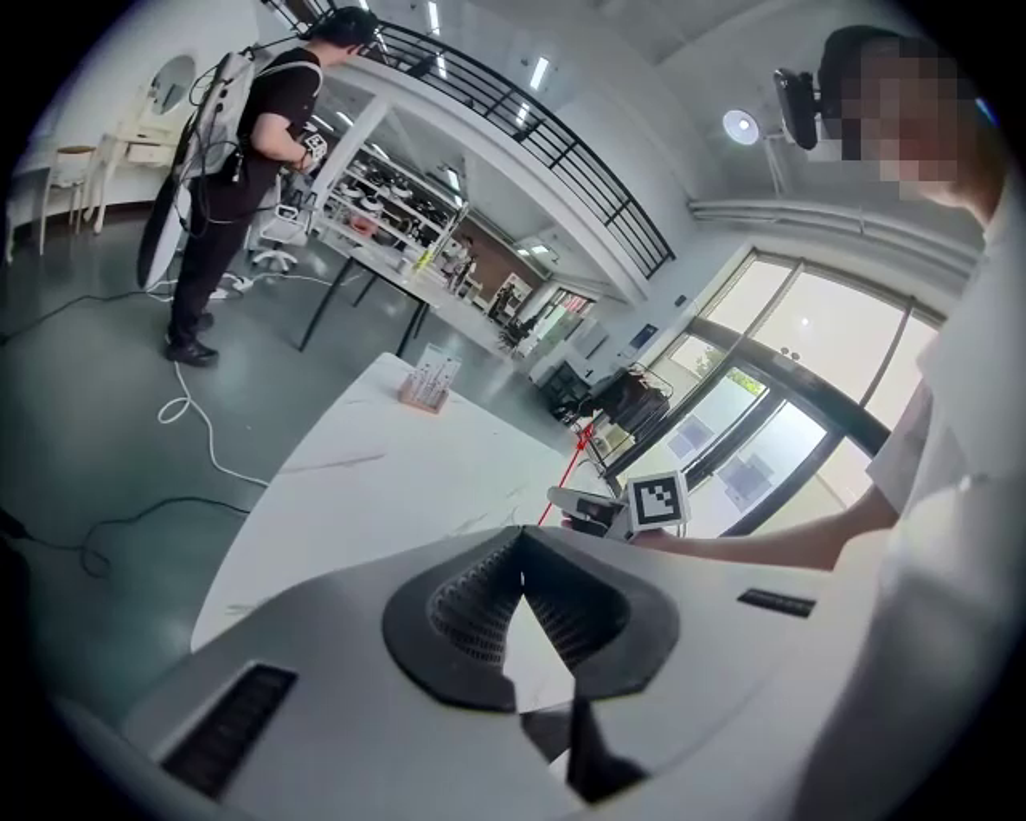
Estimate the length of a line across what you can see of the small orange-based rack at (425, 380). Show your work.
Real size ≈ 9.2 cm
Opposite edges: (413, 371), (450, 385)
Size in pixels = sqrt((450 - 413)^2 + (385 - 371)^2) = 40 px
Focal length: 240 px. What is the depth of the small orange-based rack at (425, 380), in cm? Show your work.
Depth = focal length * real size / size in pixels = 240 * 9.2 / 40 = 55.2 cm
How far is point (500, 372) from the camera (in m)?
3.874
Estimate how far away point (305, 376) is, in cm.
124.1
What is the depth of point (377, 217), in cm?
290.6
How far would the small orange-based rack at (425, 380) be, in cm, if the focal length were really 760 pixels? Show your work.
Depth = focal length * real size / size in pixels = 760 * 9.2 / 40 = 174.8 cm
